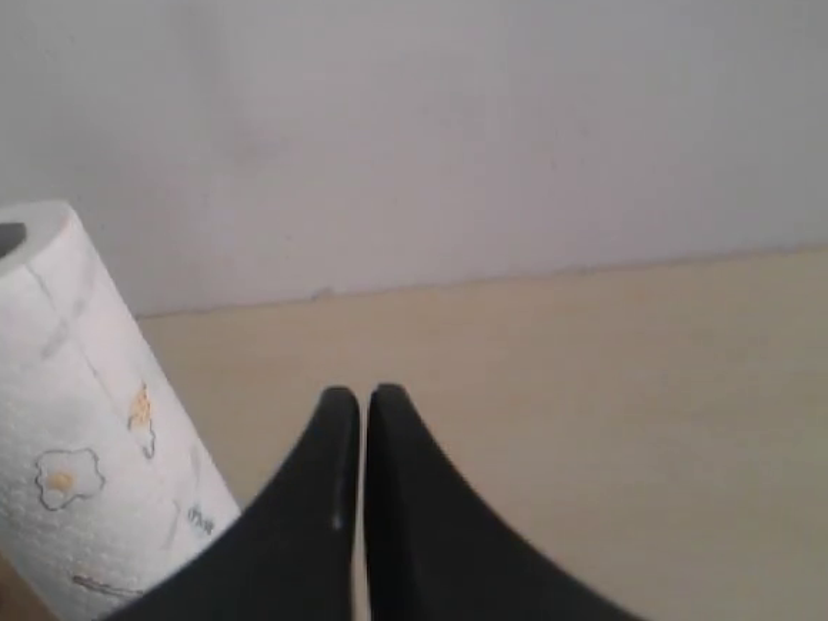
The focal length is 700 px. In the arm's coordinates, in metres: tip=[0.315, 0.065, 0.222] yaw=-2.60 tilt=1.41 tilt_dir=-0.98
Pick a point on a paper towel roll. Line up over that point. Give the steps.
Paper towel roll: at (52, 421)
Going straight down, the gripper lands: below the image
Error right in the image ~ -0.119 m
Error up in the image ~ 0.084 m
Image right, in the arm's axes = (cos(yaw), sin(yaw)) = (cos(-2.60), sin(-2.60)) = (-0.857, -0.516)
Image up, in the arm's axes = (-sin(yaw), cos(yaw)) = (0.516, -0.857)
Move = error right * image right + error up * image up = -0.119 * (-0.857, -0.516) + 0.084 * (0.516, -0.857) = (0.145, -0.011) m
New position = tip + move = (0.315, 0.065) + (0.145, -0.011) = (0.460, 0.054) m
Distance to move = sqrt(0.145**2 + (-0.011)**2) = 0.145 m
Lined up before the move (within 0.02 m)? 0.145 >= 0.02, so no
